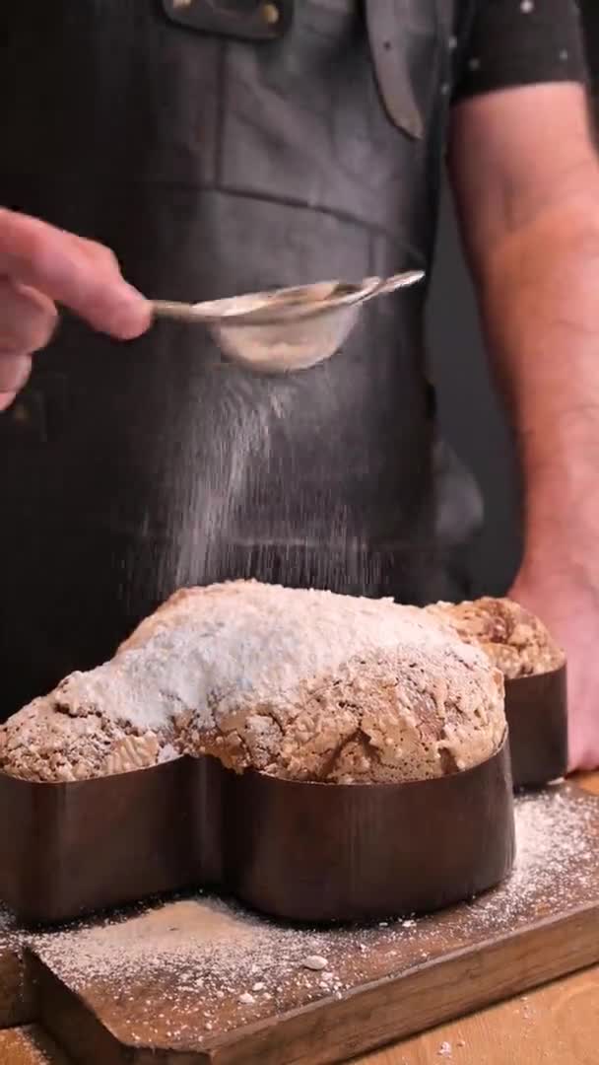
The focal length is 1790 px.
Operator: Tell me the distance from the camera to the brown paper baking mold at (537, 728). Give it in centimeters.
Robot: around 92.0cm
